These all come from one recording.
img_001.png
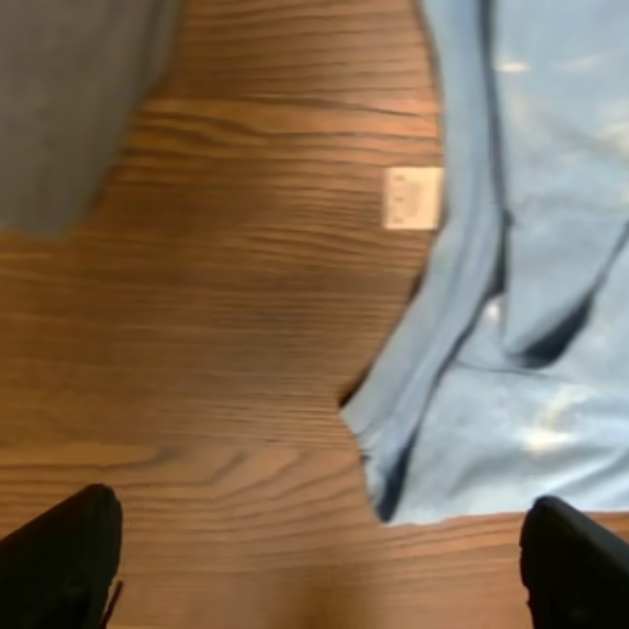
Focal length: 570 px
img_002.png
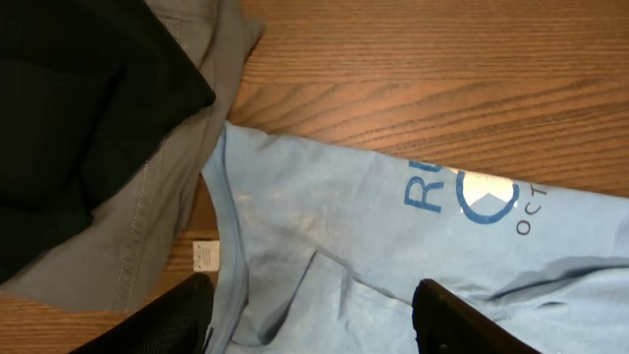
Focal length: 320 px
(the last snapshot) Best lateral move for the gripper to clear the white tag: right.
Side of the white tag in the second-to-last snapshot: right.
